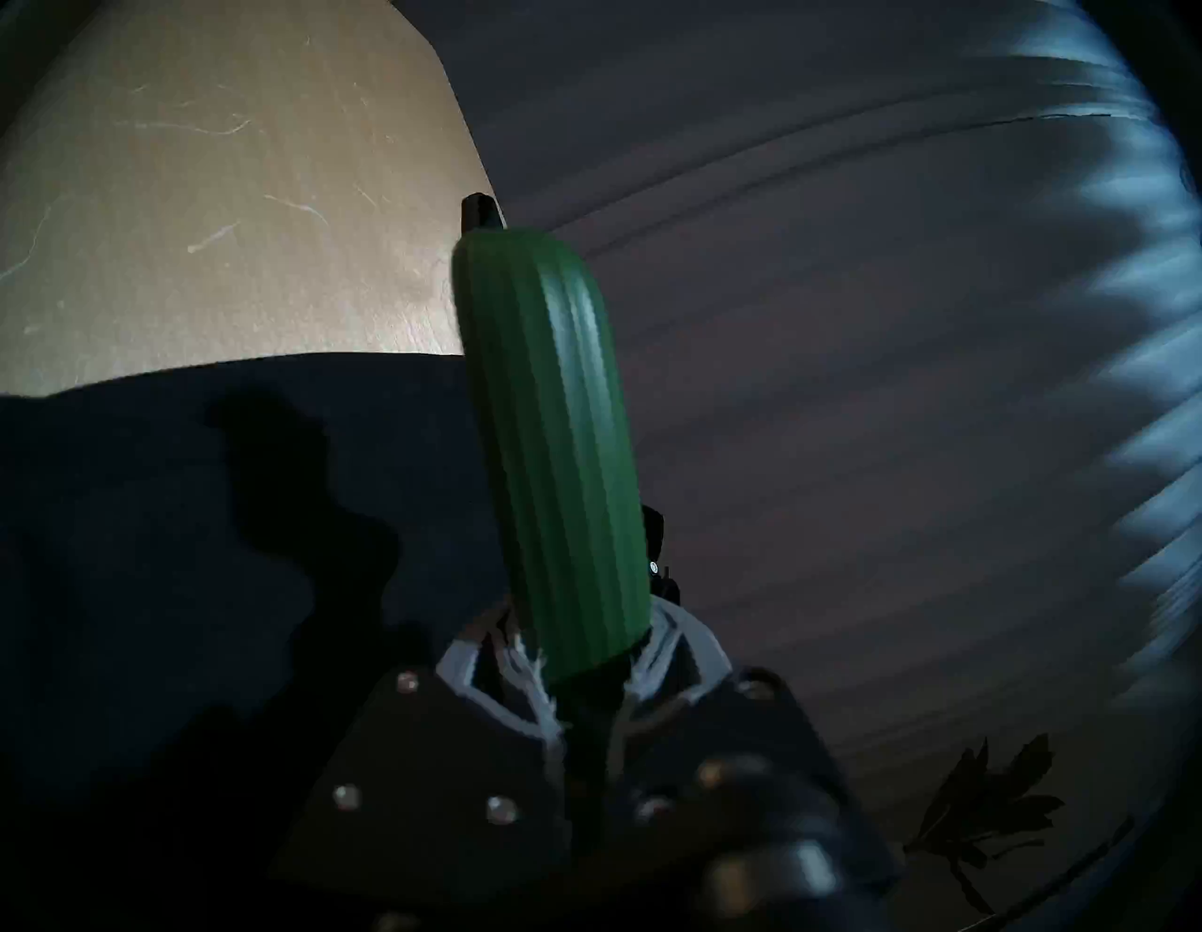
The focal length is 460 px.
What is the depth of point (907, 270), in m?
0.875
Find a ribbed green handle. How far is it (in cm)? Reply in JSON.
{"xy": [527, 299], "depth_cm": 7.7}
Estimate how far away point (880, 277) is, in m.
0.889
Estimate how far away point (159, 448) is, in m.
0.077
